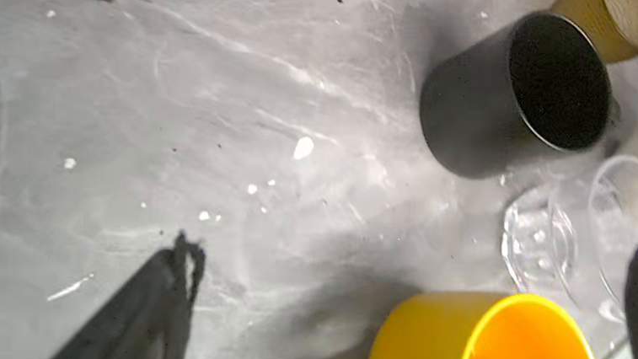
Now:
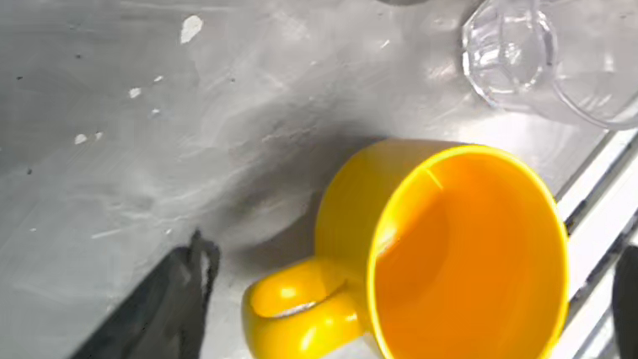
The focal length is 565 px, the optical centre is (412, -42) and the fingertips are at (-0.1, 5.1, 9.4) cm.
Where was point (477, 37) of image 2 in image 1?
[518, 223]
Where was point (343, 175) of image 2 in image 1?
[401, 313]
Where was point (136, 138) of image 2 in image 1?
[244, 229]
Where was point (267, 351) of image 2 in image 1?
out of view
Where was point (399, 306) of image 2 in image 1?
out of view
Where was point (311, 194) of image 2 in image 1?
[367, 326]
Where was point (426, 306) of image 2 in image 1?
out of view
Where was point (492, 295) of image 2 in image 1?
out of view
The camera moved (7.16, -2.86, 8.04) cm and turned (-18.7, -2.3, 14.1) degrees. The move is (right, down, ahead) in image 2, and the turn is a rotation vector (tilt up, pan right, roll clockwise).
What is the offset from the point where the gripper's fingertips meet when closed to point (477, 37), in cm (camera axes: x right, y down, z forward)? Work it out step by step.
Match in image 1: (518, 223)
Lens distortion: small
Without the rotation = (518, 223) rotated by (18.7, 2.3, -14.1) degrees = (567, -8)
Parallax in x = 567 - 477 = 90 px
Pixels from centre = 567 - 412 = 155 px
Depth = (focal length * move right - pixels from centre * move ahead) / parallax = (565 * 7.16 - 155 * 8.04) / 90 = (4045.4 - 1246.2) / 90 = 2799.2 / 90 = 31.1 cm
Right of the camera ~ 3.6 cm
Down from the camera ~ 4.1 cm
Offset = (right, down, depth) - fingertips = (3.6, 4.1, 31.1) - (-0.1, 5.1, 9.4) = (3.7, -1.0, 21.7) cm
Between the fingers? no
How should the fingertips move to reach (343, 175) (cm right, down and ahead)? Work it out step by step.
Match in image 1: (401, 313)
Lens distortion: small
Without the rotation = (401, 313) rotated by (18.7, 2.3, -14.1) degrees = (479, 86)
Parallax in x = 479 - 343 = 136 px
Pixels from centre = 479 - 412 = 67 px
Depth = (focal length * move right - pixels from centre * move ahead) / parallax = (565 * 7.16 - 67 * 8.04) / 136 = (4045.4 - 538.68) / 136 = 3506.72 / 136 = 25.8 cm
Right of the camera ~ -3.1 cm
Down from the camera ~ 9.3 cm
Offset = (right, down, depth) - fingertips = (-3.1, 9.3, 25.8) - (-0.1, 5.1, 9.4) = (-3.0, 4.2, 16.4) cm
Between the fingers? no
